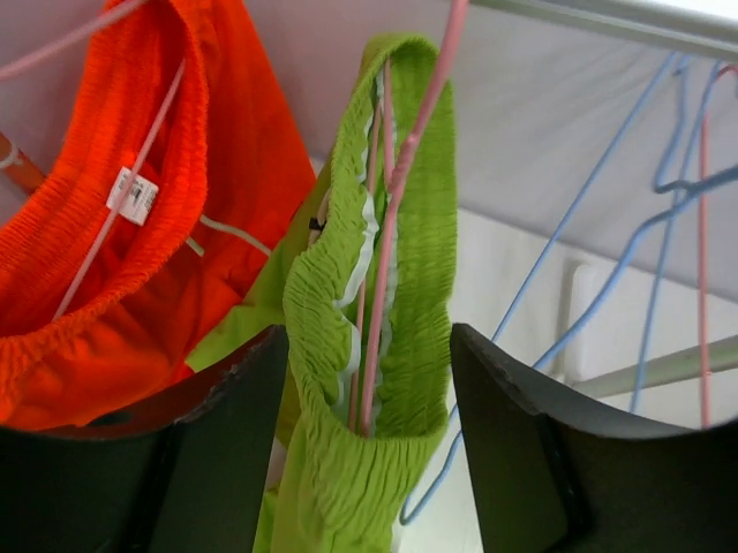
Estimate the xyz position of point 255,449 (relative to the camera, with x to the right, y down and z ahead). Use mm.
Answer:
(-29, 41, 108)

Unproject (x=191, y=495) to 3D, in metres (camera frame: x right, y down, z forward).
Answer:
(-0.029, 0.035, 0.071)

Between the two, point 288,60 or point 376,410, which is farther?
point 288,60

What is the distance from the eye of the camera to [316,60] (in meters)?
0.499

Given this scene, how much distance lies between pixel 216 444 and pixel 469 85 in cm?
46.6

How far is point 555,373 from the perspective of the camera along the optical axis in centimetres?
57.9

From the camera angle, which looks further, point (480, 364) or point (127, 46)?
point (127, 46)

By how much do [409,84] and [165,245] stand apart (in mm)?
212

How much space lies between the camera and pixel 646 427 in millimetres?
66

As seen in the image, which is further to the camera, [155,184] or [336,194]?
[155,184]

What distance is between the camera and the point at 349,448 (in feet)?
0.603

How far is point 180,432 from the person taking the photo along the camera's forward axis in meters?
0.067

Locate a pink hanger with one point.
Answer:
(404, 160)

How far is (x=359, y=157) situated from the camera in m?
0.305

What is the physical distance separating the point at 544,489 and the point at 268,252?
495 mm

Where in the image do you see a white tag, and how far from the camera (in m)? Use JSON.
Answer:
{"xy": [133, 196], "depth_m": 0.309}

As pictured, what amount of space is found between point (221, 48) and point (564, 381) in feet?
1.693

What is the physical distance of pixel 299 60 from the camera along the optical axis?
0.505 m

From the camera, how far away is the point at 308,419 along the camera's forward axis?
0.645ft
